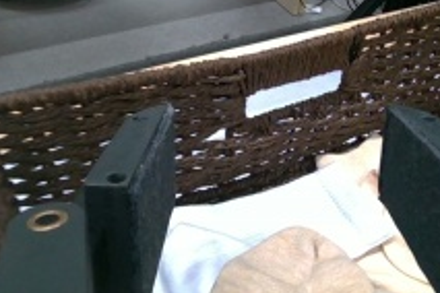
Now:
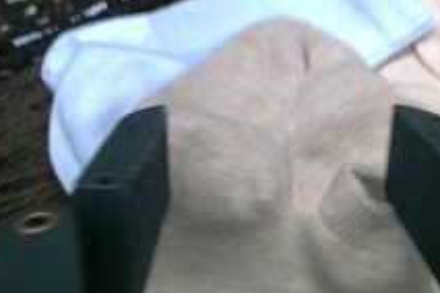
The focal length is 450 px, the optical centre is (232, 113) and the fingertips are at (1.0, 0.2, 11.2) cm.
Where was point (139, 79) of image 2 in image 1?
[211, 250]
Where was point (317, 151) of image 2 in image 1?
out of view
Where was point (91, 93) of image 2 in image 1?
[183, 256]
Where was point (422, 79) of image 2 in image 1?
[386, 269]
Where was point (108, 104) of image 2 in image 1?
[192, 263]
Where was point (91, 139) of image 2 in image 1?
[182, 284]
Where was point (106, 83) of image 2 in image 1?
[192, 250]
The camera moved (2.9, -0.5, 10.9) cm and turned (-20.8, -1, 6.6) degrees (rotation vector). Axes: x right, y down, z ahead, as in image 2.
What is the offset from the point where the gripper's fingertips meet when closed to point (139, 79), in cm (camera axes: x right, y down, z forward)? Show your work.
In image 1: (211, 250)
Lens distortion: small
Without the rotation = (211, 250) rotated by (20.8, 1, -6.6) degrees = (226, 84)
Disparity in x = 226 − 139 = 87 px
Pixels from centre = 226 − 232 = -6 px
Depth = (focal length × move right − pixels from centre × move ahead) / disparity = (450 × 2.9 − (-6) × 10.9) / 87 = (1305 − (-65.4)) / 87 = 1370.4 / 87 = 15.8 cm
Right of the camera = (x − centre x) × depth / focal length = (139 − 232) × 15.8 / 450 = -3.3 cm
Down from the camera = (y − centre y) × depth / focal length = (79 − 113) × 15.8 / 450 = -1.2 cm
Offset = (right, down, depth) − fingertips = (-3.3, -1.2, 15.8) − (1.0, 0.2, 11.2) = (-4.3, -1.4, 4.6) cm
Between the fingers? no
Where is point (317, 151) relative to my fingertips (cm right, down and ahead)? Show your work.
In image 1: out of view, so can't triangulate
Depth by eye ≈ 10.3 cm
Right of the camera = (x − centre x) × depth / focal length = (317 − 232) × 10.3 / 450 = 1.9 cm
Down from the camera = (y − centre y) × depth / focal length = (151 − 113) × 10.3 / 450 = 0.9 cm
Offset = (right, down, depth) − fingertips = (1.9, 0.9, 10.3) − (1.0, 0.2, 11.2) = (0.9, 0.7, -0.9) cm
Between the fingers? yes
